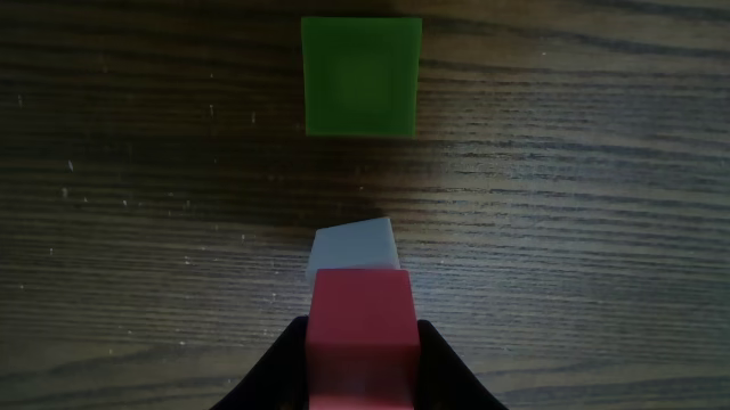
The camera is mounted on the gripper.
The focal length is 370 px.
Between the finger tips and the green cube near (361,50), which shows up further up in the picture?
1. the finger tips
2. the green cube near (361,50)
2
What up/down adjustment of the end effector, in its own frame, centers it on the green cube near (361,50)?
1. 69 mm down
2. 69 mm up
2
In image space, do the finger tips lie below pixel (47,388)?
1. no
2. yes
1
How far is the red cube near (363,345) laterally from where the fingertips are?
2 mm to the right
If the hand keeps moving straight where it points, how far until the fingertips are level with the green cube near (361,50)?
15 mm
